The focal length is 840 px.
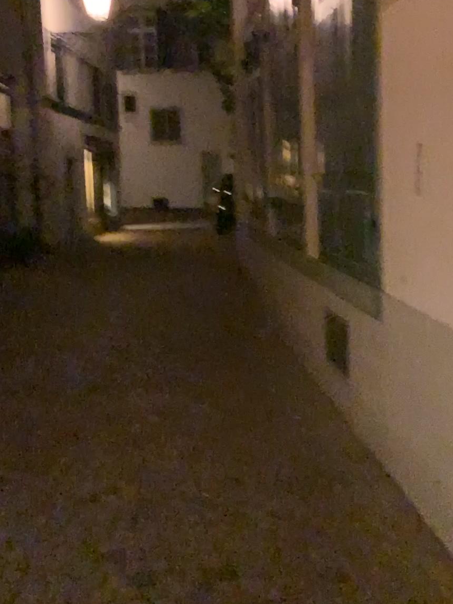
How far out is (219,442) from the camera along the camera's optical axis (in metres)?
4.58

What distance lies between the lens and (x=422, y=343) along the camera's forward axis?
3342 millimetres

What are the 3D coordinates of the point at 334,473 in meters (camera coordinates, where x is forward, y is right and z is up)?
(4.08, 0.52, -0.82)

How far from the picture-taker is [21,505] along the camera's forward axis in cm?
389

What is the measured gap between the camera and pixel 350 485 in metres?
3.93

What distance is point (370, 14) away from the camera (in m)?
3.91

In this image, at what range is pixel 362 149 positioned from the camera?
4.26m

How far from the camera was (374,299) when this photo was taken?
436 centimetres

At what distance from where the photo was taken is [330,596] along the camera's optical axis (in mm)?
2961

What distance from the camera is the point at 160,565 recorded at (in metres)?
3.27
